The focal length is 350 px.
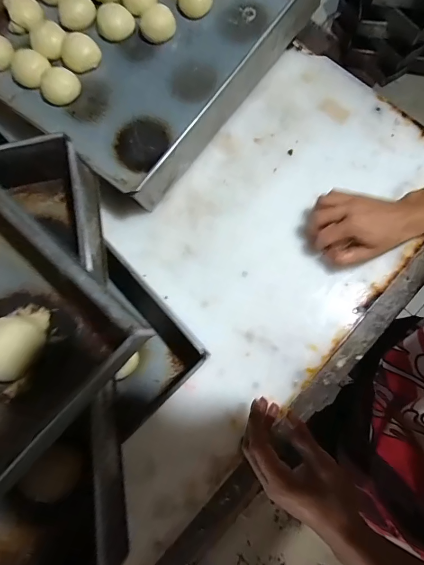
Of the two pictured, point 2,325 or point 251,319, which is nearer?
point 2,325

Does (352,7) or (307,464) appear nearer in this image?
(307,464)

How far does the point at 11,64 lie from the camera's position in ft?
1.793

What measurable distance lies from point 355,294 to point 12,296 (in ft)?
1.233

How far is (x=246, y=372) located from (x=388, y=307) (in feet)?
0.677

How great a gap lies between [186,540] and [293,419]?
0.220m

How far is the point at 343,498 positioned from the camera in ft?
0.982

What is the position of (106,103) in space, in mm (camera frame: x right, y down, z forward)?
(-149, -269, 535)

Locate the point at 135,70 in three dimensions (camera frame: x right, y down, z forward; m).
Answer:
(-0.108, -0.322, 0.536)

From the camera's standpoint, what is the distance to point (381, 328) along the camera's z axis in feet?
1.411

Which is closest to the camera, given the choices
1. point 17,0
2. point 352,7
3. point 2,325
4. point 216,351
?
point 2,325

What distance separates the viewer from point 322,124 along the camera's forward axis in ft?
1.598

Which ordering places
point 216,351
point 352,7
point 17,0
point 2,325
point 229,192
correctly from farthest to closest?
point 352,7 > point 17,0 > point 229,192 > point 216,351 > point 2,325

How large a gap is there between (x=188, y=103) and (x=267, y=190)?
18.0 centimetres

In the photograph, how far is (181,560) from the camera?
41.4 centimetres

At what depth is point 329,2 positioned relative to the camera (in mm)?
1499

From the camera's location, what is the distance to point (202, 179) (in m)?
0.487

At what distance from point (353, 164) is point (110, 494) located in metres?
0.477

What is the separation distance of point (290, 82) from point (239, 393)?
1.467 ft

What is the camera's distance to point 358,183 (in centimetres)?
46.1

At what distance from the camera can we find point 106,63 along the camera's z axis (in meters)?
0.547

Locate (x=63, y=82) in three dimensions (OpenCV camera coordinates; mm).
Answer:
(-210, -296, 534)

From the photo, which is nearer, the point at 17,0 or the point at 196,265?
the point at 196,265
